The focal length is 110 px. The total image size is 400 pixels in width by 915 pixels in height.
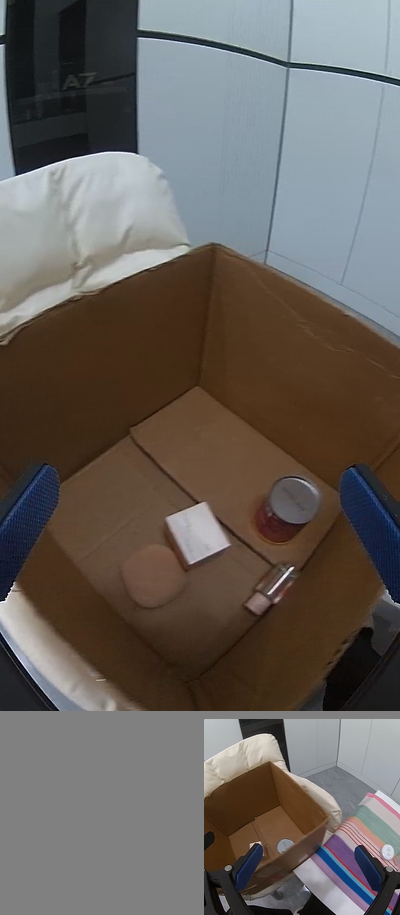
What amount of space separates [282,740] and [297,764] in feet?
1.141

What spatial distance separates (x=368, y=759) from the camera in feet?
3.128

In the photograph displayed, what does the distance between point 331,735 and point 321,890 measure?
1451 millimetres

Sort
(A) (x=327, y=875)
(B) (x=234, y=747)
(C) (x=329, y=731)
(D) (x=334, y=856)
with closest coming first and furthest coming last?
(A) (x=327, y=875)
(D) (x=334, y=856)
(B) (x=234, y=747)
(C) (x=329, y=731)

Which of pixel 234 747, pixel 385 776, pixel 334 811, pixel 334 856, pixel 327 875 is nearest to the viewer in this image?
pixel 327 875

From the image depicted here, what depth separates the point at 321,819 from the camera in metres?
0.222

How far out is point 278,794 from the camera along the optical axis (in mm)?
430

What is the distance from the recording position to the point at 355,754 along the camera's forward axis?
1063mm

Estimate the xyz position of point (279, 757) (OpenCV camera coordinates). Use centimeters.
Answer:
(-11.3, -28.2, 46.7)

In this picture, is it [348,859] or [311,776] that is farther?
[311,776]

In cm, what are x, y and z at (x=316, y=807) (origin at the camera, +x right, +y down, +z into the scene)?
(2.9, -1.9, 21.4)

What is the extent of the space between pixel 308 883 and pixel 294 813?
0.224 metres

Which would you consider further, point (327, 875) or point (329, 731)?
point (329, 731)

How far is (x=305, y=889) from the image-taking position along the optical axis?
0.615m

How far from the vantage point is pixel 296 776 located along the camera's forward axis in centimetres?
44.2

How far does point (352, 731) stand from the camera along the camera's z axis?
2.910 feet

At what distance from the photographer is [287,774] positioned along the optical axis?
0.263 metres

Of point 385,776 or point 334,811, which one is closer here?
point 334,811

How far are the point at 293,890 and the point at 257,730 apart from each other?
4.050ft

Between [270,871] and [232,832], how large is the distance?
1.059 feet

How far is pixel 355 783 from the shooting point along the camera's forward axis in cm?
119.1

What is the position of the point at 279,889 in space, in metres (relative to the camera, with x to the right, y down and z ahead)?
(-0.162, 0.499, 0.623)

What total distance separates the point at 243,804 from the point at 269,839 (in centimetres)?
16.0
